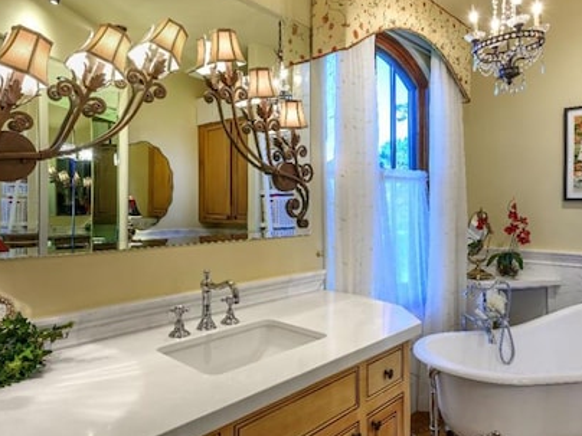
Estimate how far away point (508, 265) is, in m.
3.082
